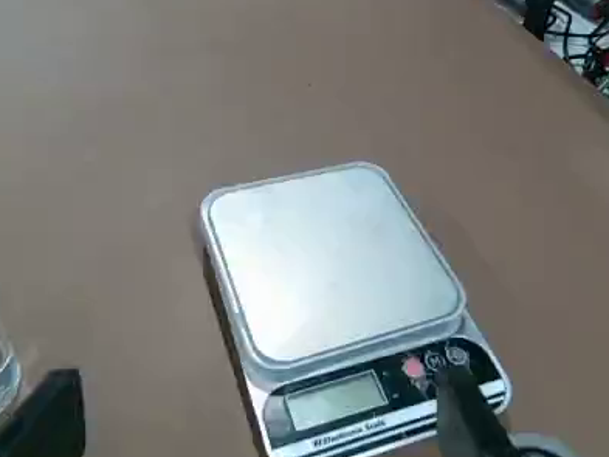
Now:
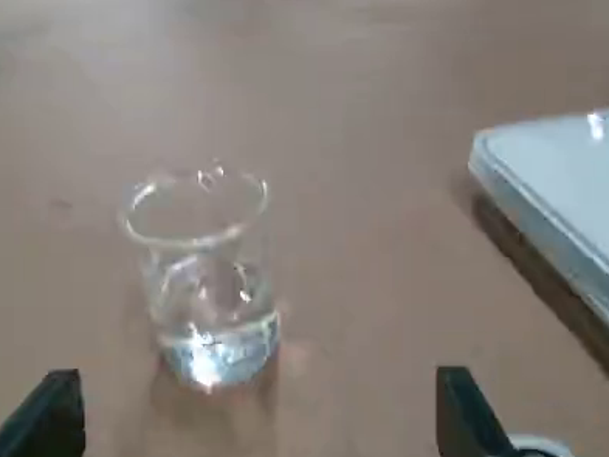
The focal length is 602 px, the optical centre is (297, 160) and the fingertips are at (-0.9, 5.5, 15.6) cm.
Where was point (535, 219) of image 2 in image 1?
[223, 289]
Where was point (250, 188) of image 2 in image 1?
out of view
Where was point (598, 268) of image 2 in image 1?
[245, 342]
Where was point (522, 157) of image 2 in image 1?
[232, 226]
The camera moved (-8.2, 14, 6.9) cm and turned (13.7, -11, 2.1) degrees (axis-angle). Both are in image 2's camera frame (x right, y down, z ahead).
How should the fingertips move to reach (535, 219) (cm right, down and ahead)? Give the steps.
In image 1: (223, 289)
Lens distortion: small
Corrected for the turn = (223, 289) rotated by (-13.7, 11, -2.1) degrees = (346, 451)
Parallax in y = 451 - 219 = 232 px
Pixels from centre = 451 - 160 = 291 px
Depth = (focal length × move down - pixels from centre × move ahead) / parallax = (602 × 14 - 291 × 6.9) / 232 = (8428 - 2007.9) / 232 = 6420.1 / 232 = 27.7 cm
Right of the camera = (x - centre x) × depth / focal length = (535 - 297) × 27.7 / 602 = 11.0 cm
Down from the camera = (y - centre y) × depth / focal length = (219 - 160) × 27.7 / 602 = 2.7 cm
Offset = (right, down, depth) - fingertips = (11.0, 2.7, 27.7) - (-0.9, 5.5, 15.6) = (11.9, -2.8, 12.1) cm
Would closing now pinch that exact spot? no
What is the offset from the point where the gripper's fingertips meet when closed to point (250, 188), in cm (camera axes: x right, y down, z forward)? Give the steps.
In image 1: out of view, so can't triangulate
Estimated depth ≈ 24.7 cm
Right of the camera = (x - centre x) × depth / focal length = (250 - 297) × 24.7 / 602 = -1.9 cm
Down from the camera = (y - centre y) × depth / focal length = (188 - 160) × 24.7 / 602 = 1.1 cm
Offset = (right, down, depth) - fingertips = (-1.9, 1.1, 24.7) - (-0.9, 5.5, 15.6) = (-1.0, -4.4, 9.1) cm
Would closing now pinch that exact spot? no
